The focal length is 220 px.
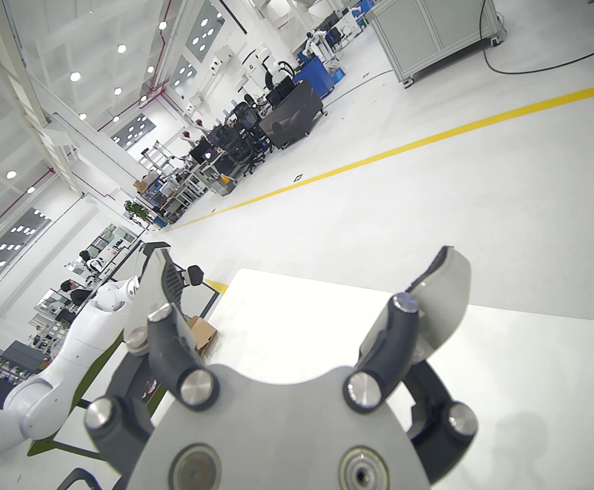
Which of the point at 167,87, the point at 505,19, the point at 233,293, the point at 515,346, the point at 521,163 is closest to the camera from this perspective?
the point at 515,346

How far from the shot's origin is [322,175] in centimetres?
233.8

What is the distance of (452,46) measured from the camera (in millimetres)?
2003

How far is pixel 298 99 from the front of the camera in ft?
10.046

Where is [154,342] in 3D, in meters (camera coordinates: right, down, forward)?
(-0.045, 0.037, 0.069)

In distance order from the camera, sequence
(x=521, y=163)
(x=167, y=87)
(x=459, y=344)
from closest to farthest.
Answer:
(x=459, y=344) < (x=521, y=163) < (x=167, y=87)

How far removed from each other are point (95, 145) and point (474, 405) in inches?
235.20

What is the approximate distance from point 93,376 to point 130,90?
7809mm

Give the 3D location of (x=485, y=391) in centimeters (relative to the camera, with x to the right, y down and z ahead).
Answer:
(24.4, 20.4, 24.6)

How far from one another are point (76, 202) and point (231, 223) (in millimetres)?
4557

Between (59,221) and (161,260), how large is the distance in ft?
21.922

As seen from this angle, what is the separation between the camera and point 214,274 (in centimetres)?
229.7

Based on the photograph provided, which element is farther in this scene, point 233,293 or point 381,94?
point 381,94

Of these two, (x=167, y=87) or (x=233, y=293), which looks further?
(x=167, y=87)

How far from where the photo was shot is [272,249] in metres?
2.013

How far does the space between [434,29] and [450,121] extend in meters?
1.186

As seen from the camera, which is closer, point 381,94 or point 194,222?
point 381,94

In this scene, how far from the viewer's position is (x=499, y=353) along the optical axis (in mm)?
259

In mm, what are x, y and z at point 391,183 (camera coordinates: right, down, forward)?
(736, -351, 1609)

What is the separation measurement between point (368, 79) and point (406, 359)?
166.11 inches

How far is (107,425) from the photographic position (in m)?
0.053

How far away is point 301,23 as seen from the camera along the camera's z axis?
4882mm

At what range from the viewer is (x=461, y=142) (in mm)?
1413
